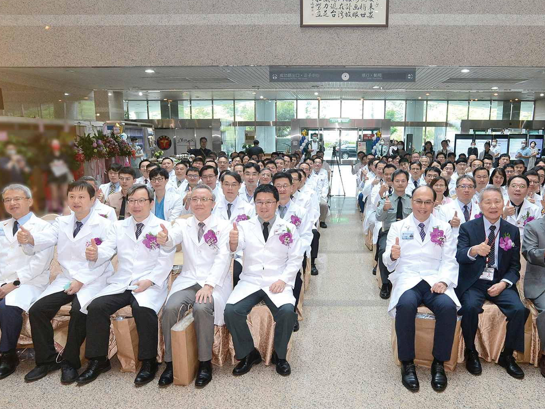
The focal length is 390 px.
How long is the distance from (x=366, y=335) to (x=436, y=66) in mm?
6340

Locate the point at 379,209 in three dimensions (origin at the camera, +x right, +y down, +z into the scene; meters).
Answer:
(1.34, 0.06, 4.75)

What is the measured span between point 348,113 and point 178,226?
14.8 meters

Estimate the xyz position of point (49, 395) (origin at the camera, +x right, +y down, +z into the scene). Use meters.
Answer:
(-1.61, 1.40, 3.07)

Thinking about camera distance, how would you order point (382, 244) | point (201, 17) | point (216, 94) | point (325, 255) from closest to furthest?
point (382, 244) < point (325, 255) < point (201, 17) < point (216, 94)

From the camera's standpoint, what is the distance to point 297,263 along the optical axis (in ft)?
11.4

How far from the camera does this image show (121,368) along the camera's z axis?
11.0 ft

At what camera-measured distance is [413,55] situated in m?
7.51

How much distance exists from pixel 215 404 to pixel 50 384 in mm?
1337

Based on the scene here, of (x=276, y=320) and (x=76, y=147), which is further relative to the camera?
(x=76, y=147)

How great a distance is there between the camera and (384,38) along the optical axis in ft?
24.8

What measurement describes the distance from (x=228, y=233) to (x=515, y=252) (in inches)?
96.0

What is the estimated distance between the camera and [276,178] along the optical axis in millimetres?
4358

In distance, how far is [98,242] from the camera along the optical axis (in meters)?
3.46

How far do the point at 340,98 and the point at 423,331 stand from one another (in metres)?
15.1

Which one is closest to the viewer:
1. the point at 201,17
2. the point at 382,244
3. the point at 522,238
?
the point at 522,238

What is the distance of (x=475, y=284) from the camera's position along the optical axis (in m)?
3.09

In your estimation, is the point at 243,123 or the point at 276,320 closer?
the point at 276,320

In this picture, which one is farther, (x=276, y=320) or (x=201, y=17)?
(x=201, y=17)

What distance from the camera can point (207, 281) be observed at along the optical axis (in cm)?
327

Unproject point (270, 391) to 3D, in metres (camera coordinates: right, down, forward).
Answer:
(0.00, 1.41, 2.95)

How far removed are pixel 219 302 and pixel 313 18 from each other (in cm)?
642

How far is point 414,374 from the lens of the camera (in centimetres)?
287
